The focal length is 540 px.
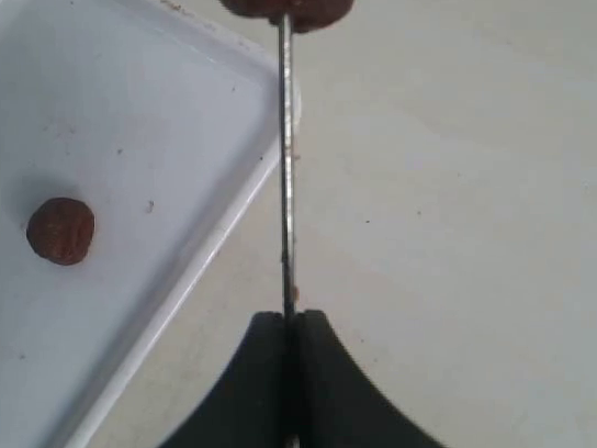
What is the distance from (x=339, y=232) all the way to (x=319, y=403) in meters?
0.145

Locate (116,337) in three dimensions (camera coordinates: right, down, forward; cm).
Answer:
(-7.8, 4.9, 23.3)

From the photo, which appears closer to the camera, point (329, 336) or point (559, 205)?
point (329, 336)

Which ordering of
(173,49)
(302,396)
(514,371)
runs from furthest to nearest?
(173,49), (514,371), (302,396)

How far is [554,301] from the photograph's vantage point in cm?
20.4

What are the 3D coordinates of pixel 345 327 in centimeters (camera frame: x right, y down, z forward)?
(1.8, 4.1, 21.6)

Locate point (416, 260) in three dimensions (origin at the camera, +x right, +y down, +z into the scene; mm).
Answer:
(46, 14, 216)

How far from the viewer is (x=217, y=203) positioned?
0.772ft

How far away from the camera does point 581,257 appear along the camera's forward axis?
205 mm

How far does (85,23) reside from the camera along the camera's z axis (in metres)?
0.274

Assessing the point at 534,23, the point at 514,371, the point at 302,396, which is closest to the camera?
the point at 302,396

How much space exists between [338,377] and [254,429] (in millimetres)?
19

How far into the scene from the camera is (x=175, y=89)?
0.833ft

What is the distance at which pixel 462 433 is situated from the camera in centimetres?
20.1

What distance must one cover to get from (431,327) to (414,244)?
0.032 m

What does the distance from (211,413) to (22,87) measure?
9.91 inches

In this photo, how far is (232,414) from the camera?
7.9cm

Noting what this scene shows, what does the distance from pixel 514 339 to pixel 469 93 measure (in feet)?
0.325

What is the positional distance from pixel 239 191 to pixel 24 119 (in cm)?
12.4

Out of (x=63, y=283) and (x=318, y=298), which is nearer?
(x=318, y=298)

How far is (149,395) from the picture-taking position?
0.226 meters

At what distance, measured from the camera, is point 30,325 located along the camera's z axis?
0.795 ft

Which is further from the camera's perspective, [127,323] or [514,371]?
[127,323]
